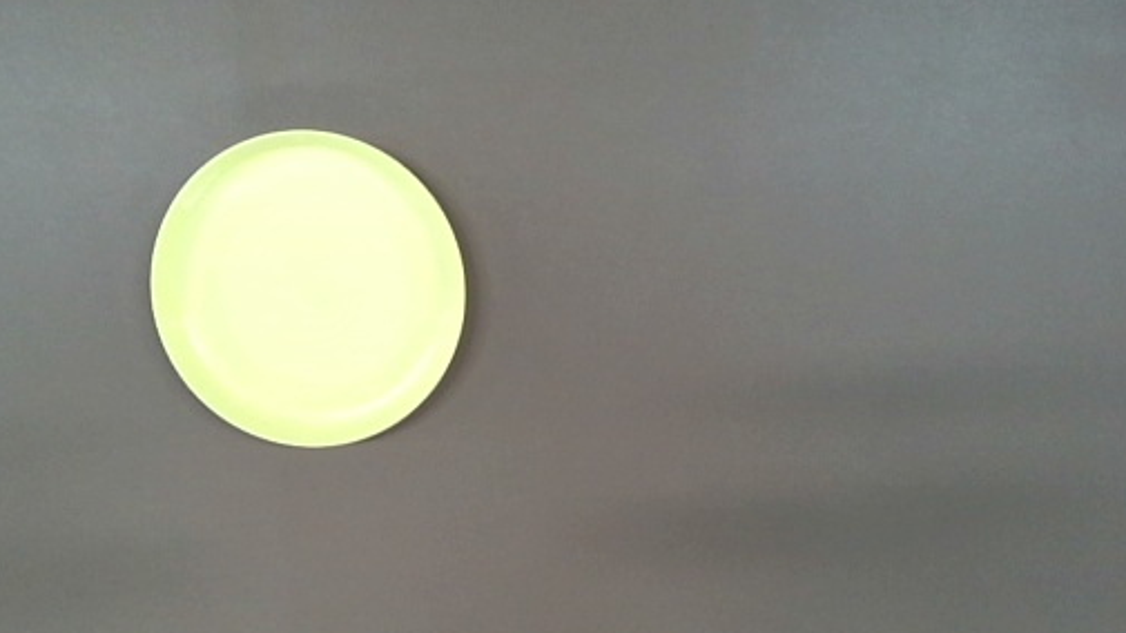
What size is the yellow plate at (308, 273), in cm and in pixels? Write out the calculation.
True size ≈ 18.3 cm
Edges: (308, 132), (308, 444)
Apparent size = 444 − 132 = 312 px
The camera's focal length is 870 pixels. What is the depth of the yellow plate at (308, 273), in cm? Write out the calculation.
Distance = focal length × true size / apparent size = 870 × 18.3 / 312 = 51.0 cm
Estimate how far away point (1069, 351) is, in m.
0.518
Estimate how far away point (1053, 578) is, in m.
0.552
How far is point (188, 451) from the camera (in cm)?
54.3
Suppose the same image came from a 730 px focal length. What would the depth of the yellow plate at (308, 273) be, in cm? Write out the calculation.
Distance = focal length × true size / apparent size = 730 × 18.3 / 312 = 42.8 cm
